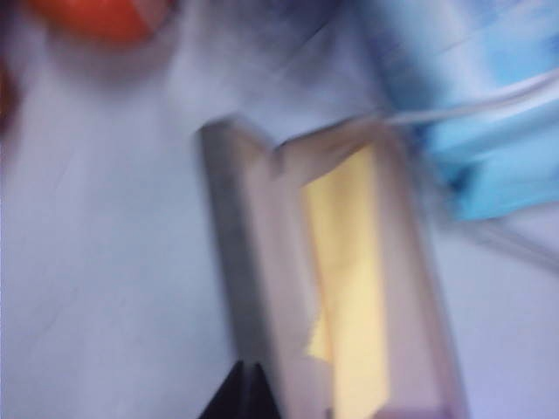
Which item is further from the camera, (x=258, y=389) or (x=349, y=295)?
(x=349, y=295)

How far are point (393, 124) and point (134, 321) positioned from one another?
180mm

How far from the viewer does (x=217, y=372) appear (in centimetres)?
21.6

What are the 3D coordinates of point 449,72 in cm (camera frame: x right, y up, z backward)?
(8.1, 6.9, -19.8)

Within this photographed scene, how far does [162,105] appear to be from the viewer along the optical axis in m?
0.23

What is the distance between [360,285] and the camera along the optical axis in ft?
0.68

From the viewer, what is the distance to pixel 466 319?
22.6 centimetres

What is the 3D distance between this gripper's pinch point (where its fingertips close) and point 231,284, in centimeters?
5.8

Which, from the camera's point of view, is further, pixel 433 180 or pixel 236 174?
pixel 433 180

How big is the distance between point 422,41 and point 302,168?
0.09 metres

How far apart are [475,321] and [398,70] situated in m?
0.15

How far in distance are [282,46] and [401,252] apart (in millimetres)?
141

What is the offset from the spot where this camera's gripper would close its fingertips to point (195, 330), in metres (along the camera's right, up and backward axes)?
(-0.041, -0.028, -0.123)

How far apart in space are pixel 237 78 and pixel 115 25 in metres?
0.07

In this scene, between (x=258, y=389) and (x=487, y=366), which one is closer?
(x=258, y=389)

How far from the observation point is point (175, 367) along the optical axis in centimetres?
21.5

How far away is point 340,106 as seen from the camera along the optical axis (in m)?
0.24

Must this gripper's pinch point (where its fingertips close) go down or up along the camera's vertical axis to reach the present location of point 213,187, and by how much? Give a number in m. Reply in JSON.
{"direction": "up", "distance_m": 0.047}

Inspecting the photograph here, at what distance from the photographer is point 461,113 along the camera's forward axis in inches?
7.72

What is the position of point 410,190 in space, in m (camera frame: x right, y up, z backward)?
(0.071, 0.011, -0.229)

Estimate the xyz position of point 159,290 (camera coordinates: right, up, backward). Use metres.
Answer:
(-0.071, -0.044, -0.220)

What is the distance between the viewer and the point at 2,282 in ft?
0.71

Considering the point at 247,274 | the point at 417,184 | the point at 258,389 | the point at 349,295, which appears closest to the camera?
the point at 258,389

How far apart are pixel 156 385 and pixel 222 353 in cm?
3.8

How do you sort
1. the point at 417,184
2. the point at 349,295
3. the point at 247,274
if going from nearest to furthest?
the point at 247,274
the point at 349,295
the point at 417,184

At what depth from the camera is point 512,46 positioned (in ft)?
0.66

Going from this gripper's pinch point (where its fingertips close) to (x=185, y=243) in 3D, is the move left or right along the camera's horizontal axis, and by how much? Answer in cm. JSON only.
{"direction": "left", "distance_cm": 4.8}
